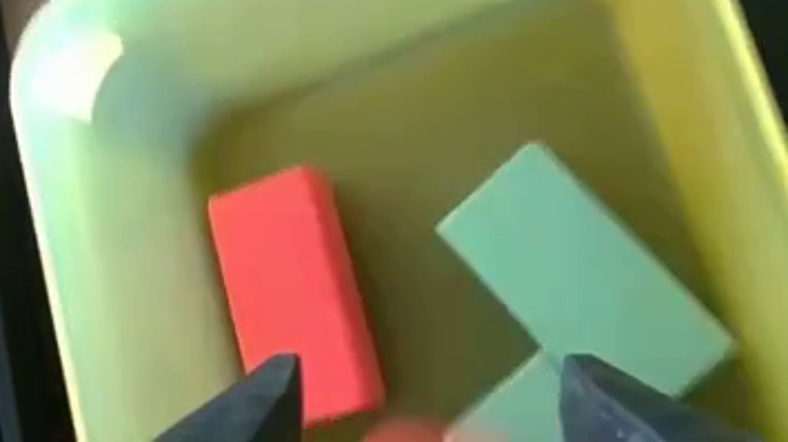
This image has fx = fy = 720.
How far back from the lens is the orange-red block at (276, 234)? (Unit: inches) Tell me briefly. About 6.7 inches from the camera.
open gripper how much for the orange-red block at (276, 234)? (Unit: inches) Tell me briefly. Just about 1.2 inches.
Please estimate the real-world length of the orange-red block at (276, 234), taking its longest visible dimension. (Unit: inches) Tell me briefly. I'd say 2.3 inches.
